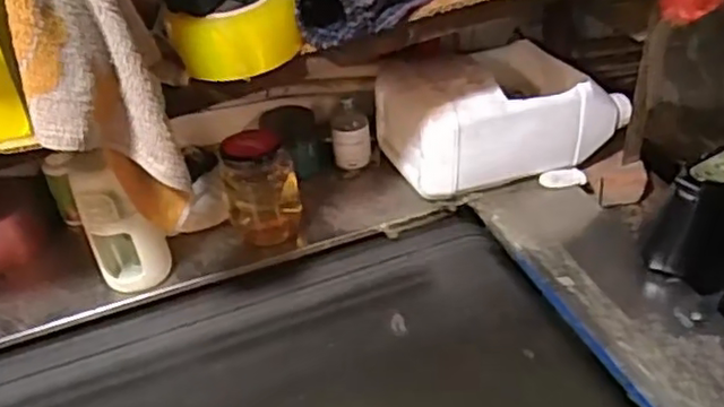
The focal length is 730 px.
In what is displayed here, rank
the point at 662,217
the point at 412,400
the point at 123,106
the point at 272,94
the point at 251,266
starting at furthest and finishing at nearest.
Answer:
the point at 272,94, the point at 251,266, the point at 662,217, the point at 412,400, the point at 123,106

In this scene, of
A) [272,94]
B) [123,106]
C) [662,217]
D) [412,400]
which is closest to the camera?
[123,106]

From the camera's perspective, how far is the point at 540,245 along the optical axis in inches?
32.43

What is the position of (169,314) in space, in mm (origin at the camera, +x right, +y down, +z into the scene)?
(-208, 120, 790)

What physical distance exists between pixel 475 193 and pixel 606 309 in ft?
0.747

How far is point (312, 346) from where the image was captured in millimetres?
752

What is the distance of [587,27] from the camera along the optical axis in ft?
3.547

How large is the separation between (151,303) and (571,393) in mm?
448

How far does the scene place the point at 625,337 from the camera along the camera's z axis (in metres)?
0.705

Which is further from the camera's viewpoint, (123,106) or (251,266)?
(251,266)

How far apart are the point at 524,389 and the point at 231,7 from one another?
440 mm

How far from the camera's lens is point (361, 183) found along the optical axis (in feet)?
3.179

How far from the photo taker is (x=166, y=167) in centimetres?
58.4

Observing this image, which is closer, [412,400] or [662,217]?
[412,400]

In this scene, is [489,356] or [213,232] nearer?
[489,356]

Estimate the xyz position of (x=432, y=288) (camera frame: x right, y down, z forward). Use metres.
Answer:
(0.077, 0.093, 0.797)

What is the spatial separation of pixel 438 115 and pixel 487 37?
23.1 cm

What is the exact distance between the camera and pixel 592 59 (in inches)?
43.90

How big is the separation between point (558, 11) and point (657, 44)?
20.9 cm

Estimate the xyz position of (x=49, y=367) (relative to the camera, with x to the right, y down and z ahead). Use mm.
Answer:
(-319, 168, 749)

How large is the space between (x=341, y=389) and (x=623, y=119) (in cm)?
49.0

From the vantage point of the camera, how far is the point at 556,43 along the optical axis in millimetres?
1025

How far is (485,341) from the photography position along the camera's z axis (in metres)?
0.727
